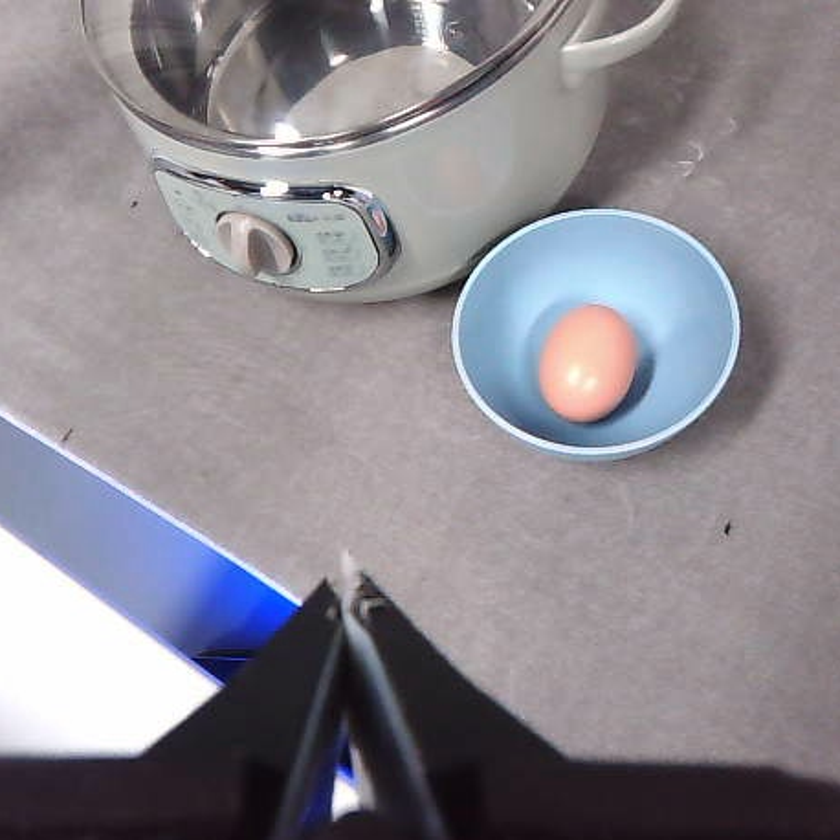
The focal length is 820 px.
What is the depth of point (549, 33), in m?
0.328
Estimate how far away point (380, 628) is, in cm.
10.9
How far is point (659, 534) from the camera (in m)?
0.377
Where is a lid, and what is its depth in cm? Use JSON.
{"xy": [257, 77], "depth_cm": 46.0}
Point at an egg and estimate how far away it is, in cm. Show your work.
Pixel: (587, 358)
Edge pixels: (561, 415), (613, 310)
Size in the image = √((613 − 561)² + (415 − 310)²) = 117 px
Real size ≈ 5.4 cm
Depth = focal length × real size / size in the image = 820 × 5.4 / 117 = 37.8 cm
